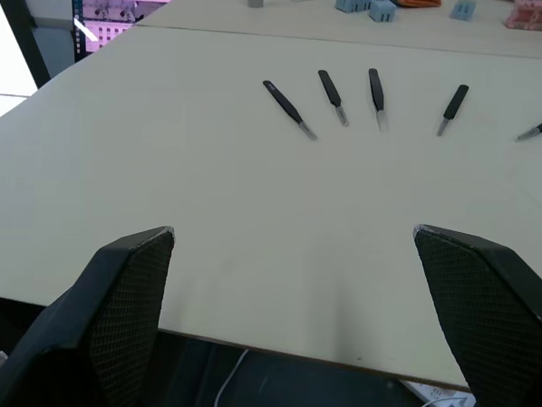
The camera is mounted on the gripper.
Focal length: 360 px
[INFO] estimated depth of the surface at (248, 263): 7.7 in.
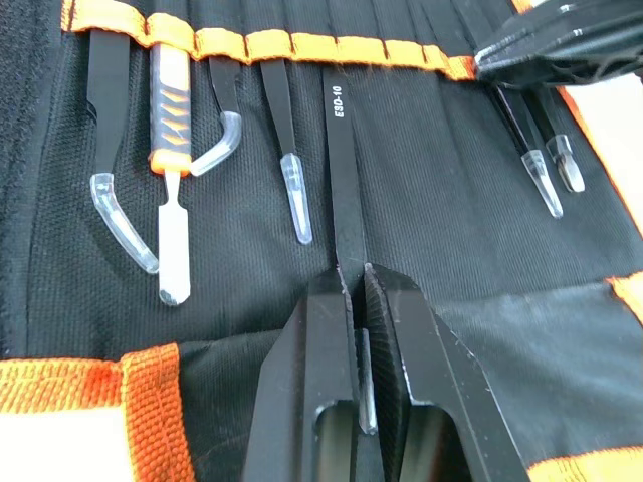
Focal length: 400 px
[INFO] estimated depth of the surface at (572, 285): 5.2 in.
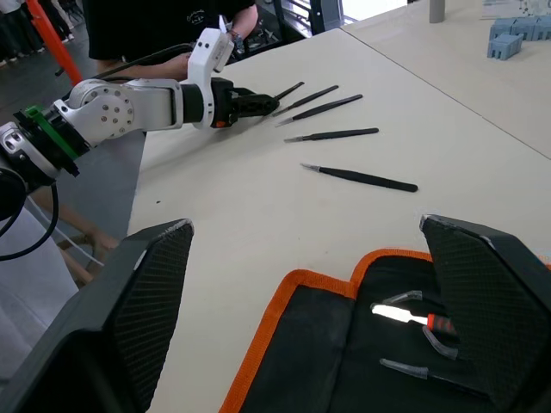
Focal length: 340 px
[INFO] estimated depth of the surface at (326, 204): 12.3 in.
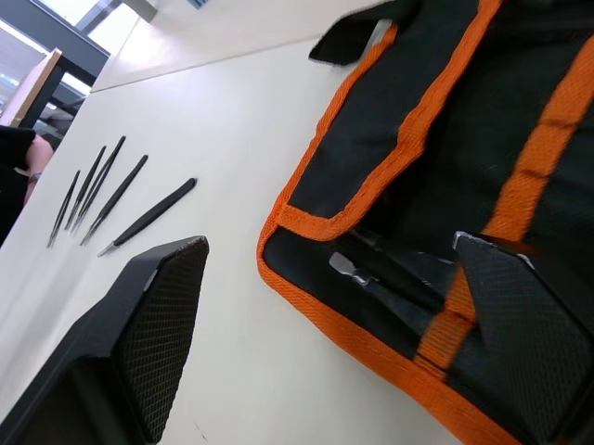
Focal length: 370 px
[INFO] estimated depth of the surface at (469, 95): 5.7 in.
